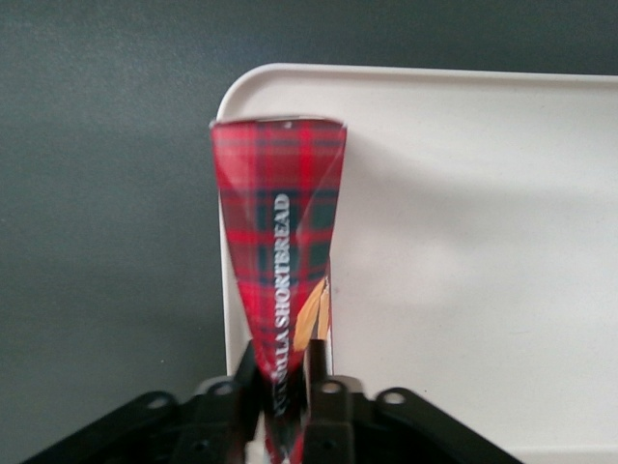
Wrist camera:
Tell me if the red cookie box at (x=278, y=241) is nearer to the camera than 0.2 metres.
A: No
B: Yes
B
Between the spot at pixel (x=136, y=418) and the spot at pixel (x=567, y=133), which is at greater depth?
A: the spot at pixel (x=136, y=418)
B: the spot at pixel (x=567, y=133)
B
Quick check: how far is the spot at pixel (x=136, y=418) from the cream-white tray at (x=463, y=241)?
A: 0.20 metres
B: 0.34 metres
A
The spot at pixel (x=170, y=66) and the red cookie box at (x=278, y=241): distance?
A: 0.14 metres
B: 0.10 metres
A
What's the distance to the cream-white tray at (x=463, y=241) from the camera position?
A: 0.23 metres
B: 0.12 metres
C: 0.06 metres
A
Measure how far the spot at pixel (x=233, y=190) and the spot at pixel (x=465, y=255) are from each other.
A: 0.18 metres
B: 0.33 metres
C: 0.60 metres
A
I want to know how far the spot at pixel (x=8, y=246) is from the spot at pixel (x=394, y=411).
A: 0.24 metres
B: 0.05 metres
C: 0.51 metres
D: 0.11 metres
A
